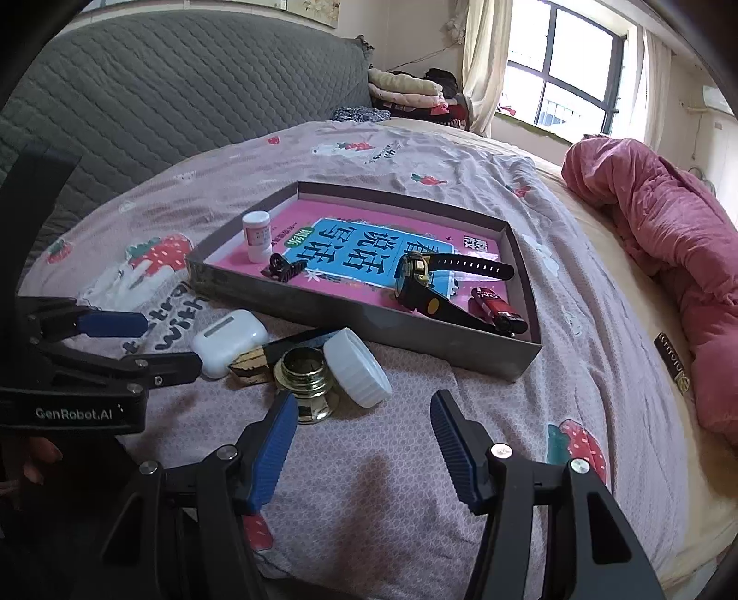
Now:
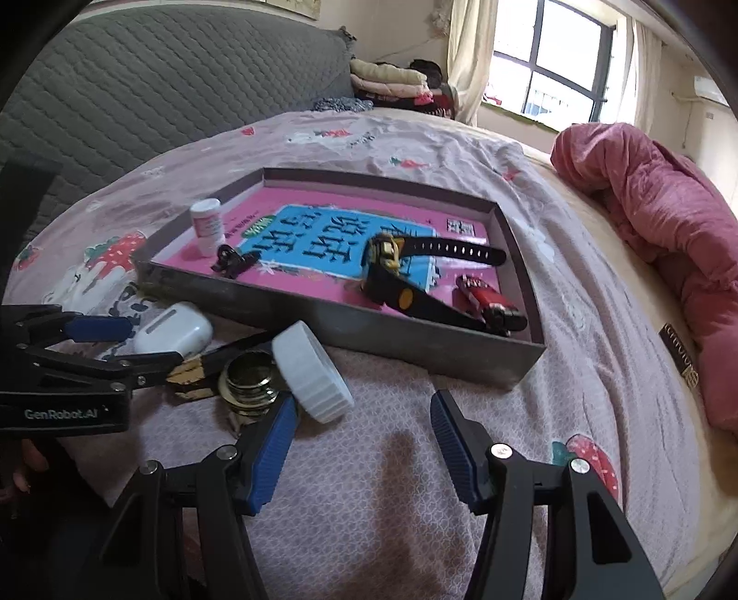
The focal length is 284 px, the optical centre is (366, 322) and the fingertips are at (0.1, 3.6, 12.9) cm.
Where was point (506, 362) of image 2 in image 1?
[511, 358]
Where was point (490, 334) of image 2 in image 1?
[498, 334]
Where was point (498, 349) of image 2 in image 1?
[505, 347]
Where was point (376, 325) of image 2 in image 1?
[407, 325]
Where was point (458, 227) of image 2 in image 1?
[474, 244]
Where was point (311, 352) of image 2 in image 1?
[353, 351]
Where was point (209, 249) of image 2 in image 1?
[259, 256]
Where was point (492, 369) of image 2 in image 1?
[499, 363]
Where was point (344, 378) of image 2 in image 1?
[384, 368]
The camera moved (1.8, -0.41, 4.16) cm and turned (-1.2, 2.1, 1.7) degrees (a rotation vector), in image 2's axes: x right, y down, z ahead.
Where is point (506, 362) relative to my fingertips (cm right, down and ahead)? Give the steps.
Match in image 1: (511, 358)
Lens distortion: large, but it has little effect on this depth
With the camera's turn undone = (511, 358) rotated by (1.2, -2.1, -1.7) degrees = (499, 347)
Shift in y = 347 - 362 = -15 px
Pixels from centre = 347 - 322 = 25 px
Depth = (focal length · move down - pixels from centre · move ahead) / shift = (284 · (-0.41) - 25 · 4.16) / (-15) = (-116.44 - 104) / (-15) = -220.44 / (-15) = 14.7 cm
Right of the camera ≈ 8.0 cm
Down from the camera ≈ 2.3 cm
From the fingertips = (right, down, depth) - fingertips = (8.0, 2.3, 14.7) - (0.1, 3.6, 12.9) = (7.9, -1.3, 1.8) cm
If I closed now, would that point be between the fingertips? no
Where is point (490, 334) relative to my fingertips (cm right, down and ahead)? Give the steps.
Match in image 1: (498, 334)
Lens distortion: small
With the camera's turn undone = (498, 334) rotated by (1.2, -2.1, -1.7) degrees = (486, 324)
Shift in y = 324 - 334 = -10 px
Pixels from centre = 324 - 322 = 2 px
Depth = (focal length · move down - pixels from centre · move ahead) / shift = (284 · (-0.41) - 2 · 4.16) / (-10) = (-116.44 - 8.32) / (-10) = -124.76 / (-10) = 12.5 cm
Right of the camera ≈ 5.8 cm
Down from the camera ≈ 0.5 cm
From the fingertips = (right, down, depth) - fingertips = (5.8, 0.5, 12.5) - (0.1, 3.6, 12.9) = (5.7, -3.1, -0.4) cm
If I closed now, would that point be between the fingertips? no
